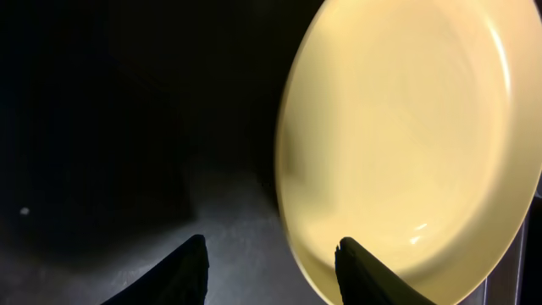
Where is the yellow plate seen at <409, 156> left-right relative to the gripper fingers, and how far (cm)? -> 7.5 cm right to line up with the yellow plate seen at <409, 156>.
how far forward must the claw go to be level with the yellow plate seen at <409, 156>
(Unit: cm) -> It's 6.3 cm.
